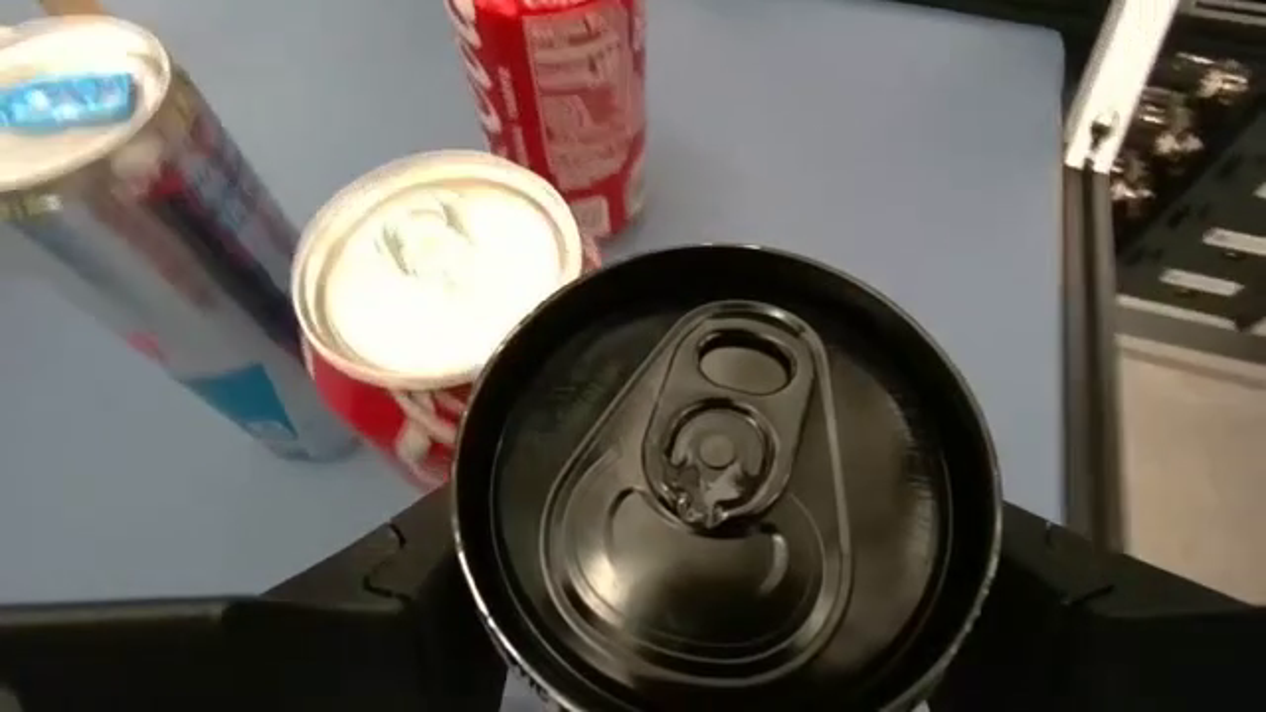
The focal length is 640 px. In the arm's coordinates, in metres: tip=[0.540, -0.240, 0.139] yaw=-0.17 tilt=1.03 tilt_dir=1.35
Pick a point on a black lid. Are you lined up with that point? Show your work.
Black lid: at (723, 475)
Going straight down, the gripper lands at: (697, 472)
Error right in the image ≈ -0.003 m
Error up in the image ≈ -0.020 m
Image right, in the arm's axes = (cos(yaw), sin(yaw)) = (cos(-0.17), sin(-0.17)) = (0.986, -0.169)
Image up, in the arm's axes = (-sin(yaw), cos(yaw)) = (0.169, 0.986)
Move = error right × image right + error up × image up = -0.003 × (0.986, -0.169) + (-0.020) × (0.169, 0.986) = (-0.006, -0.019) m
Goal = tip + move = (0.540, -0.240) + (-0.006, -0.019) = (0.534, -0.259) m
Length of the move = √((-0.006)² + (-0.019)²) = 0.01992 m
Lined up (within 0.02 m)? 0.01992 < 0.02, so yes
